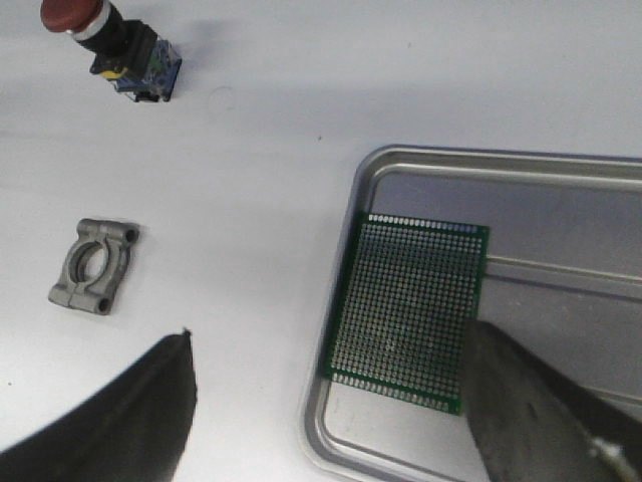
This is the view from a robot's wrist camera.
on the wrist cam picture how far up or down is the red-capped push button from where the fingers aim
(A) down by 8.4 cm (B) up by 8.4 cm
Answer: (B) up by 8.4 cm
How much approach distance remains between the fingertips and the tray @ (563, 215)?
(A) 10.2 cm (B) 19.0 cm
Answer: (A) 10.2 cm
What's the forward offset of the red-capped push button from the fingertips along the tool axis?
(A) 18.5 cm (B) 13.0 cm
Answer: (A) 18.5 cm
What direction, left or right, puts the gripper in line with the red-capped push button?
(A) right (B) left
Answer: (B) left
The tray is the target. How far do I shift sideways and vertically to align?
(A) left by 10.0 cm, up by 0.3 cm (B) right by 10.0 cm, up by 0.3 cm
Answer: (B) right by 10.0 cm, up by 0.3 cm
